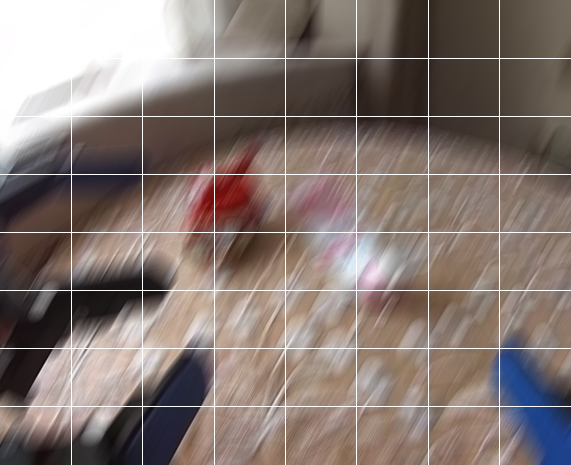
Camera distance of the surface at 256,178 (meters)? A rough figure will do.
The surface at 256,178 sits 0.46 m from the camera.
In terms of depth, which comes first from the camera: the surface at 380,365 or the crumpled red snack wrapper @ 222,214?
Of the surface at 380,365 and the crumpled red snack wrapper @ 222,214, the camera is closer to the surface at 380,365.
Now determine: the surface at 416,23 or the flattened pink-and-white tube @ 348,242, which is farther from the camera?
Of the two, the surface at 416,23 and the flattened pink-and-white tube @ 348,242, the farther is the surface at 416,23.
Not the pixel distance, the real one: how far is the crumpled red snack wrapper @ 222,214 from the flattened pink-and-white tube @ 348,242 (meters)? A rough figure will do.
The 3D distance between the crumpled red snack wrapper @ 222,214 and the flattened pink-and-white tube @ 348,242 comes to 0.12 m.
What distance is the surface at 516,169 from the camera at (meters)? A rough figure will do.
In this image, the depth of the surface at 516,169 is roughly 0.48 m.
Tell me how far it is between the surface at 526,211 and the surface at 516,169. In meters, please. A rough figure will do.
The estimated distance from the surface at 516,169 to the surface at 526,211 is 0.16 m.
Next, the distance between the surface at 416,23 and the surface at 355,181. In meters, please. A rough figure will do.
Between the surface at 416,23 and the surface at 355,181, the distance is 1.09 m.
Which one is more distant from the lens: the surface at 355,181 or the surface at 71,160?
Ranking the surface at 355,181 and the surface at 71,160 by depth, the farther comes out as the surface at 355,181.
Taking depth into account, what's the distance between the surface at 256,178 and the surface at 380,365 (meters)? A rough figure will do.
Taking depth into account, the surface at 256,178 and the surface at 380,365 are 0.31 m apart.
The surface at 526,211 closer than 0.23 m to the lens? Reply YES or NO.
NO
